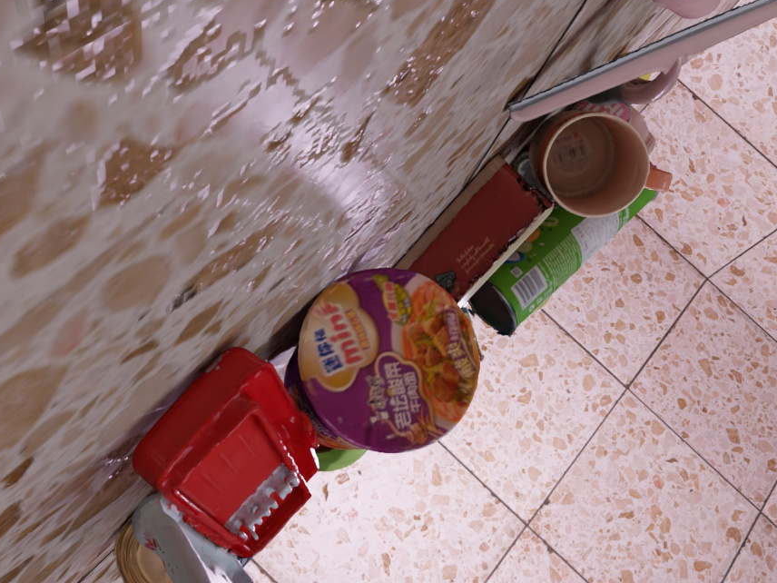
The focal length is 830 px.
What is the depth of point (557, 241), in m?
0.77
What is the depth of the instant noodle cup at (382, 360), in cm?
52.2
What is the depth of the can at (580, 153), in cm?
82.1
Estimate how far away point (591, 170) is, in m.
0.66
